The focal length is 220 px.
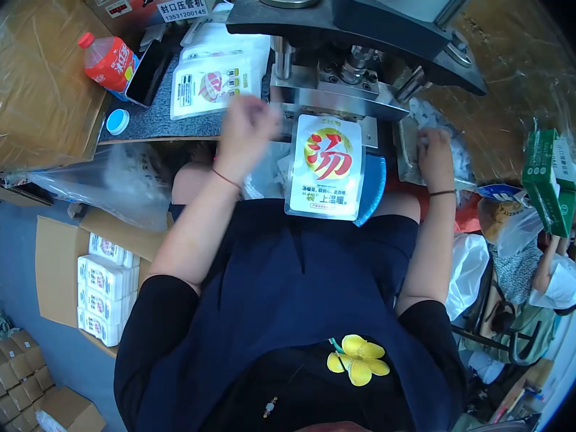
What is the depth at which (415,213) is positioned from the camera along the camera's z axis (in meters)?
0.557

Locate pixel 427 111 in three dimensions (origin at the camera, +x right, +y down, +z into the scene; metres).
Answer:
(0.311, -0.227, 0.381)

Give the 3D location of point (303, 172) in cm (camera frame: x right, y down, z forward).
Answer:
(2.5, -6.8, 34.9)

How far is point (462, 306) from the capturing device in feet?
2.409

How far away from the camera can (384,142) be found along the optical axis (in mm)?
443

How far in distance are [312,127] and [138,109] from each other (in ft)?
1.242

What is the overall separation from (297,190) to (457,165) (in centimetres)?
36.5

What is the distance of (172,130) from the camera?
14.87 inches

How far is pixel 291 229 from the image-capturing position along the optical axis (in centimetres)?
43.8

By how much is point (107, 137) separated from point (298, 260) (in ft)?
1.645

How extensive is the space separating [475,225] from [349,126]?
0.658 meters

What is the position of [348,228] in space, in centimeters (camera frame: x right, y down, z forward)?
(13.8, 2.9, 49.2)

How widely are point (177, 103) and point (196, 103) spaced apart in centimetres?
4.2

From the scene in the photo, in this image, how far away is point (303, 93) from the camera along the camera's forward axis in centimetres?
35.2

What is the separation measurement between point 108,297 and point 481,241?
63.38 inches

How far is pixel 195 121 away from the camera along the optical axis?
0.383 m

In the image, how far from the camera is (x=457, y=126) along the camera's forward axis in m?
0.313

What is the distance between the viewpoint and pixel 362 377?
0.609 ft
